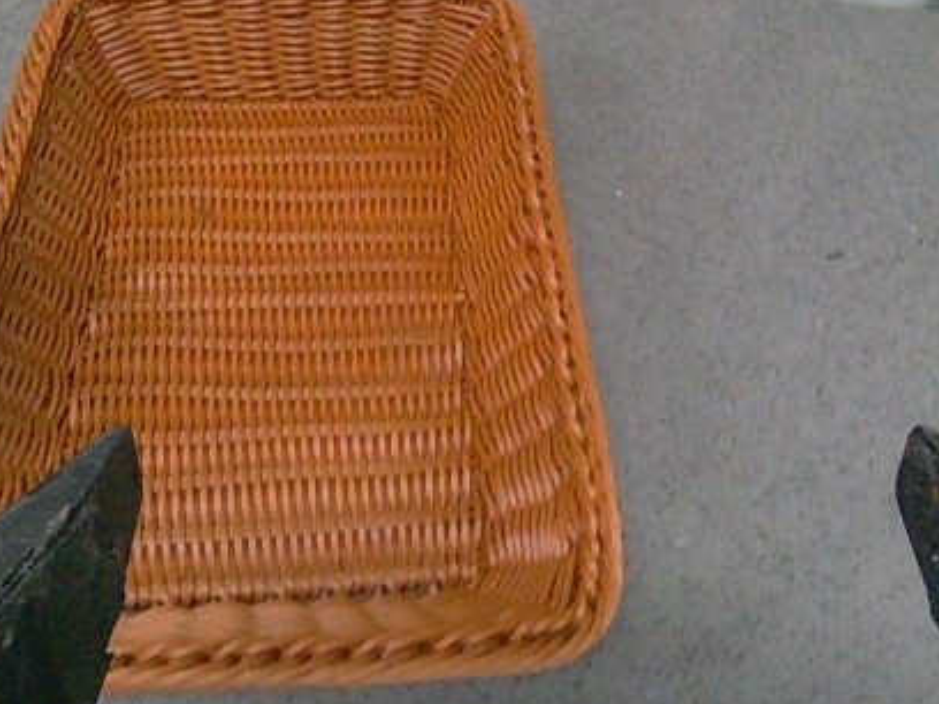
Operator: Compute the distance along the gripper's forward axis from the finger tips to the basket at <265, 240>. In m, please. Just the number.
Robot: 0.304
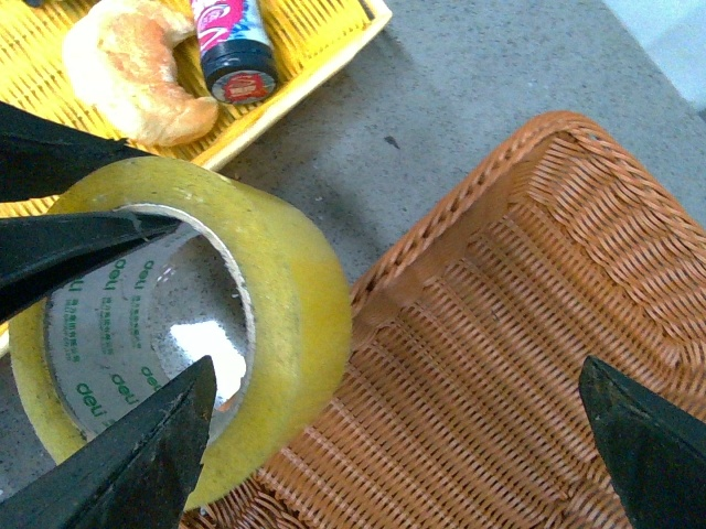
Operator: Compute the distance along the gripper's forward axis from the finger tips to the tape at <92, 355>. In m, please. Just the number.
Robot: 0.043
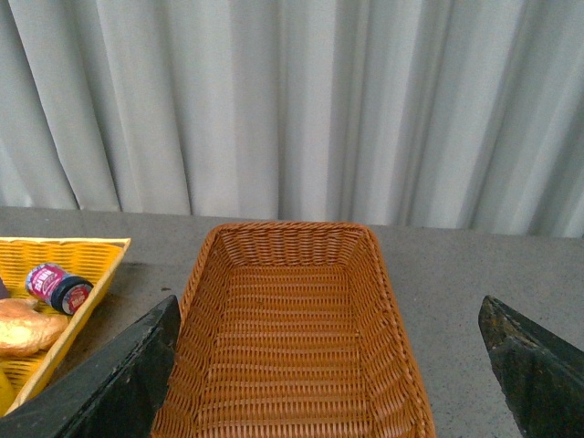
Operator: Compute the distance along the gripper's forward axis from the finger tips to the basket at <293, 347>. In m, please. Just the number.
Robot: 0.215
